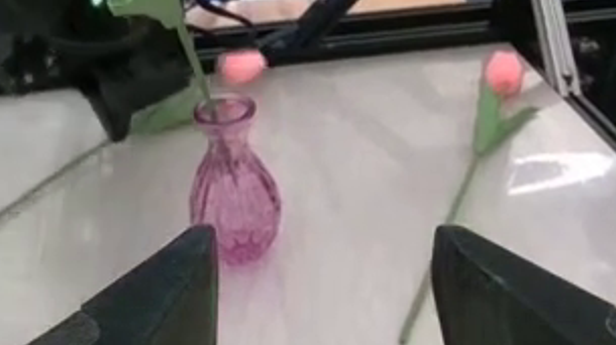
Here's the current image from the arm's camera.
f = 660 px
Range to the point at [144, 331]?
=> Around 6.9 centimeters
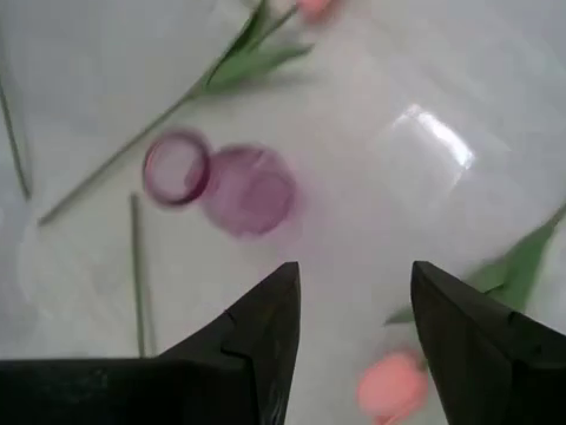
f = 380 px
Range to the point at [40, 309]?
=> Around 36.6 centimeters
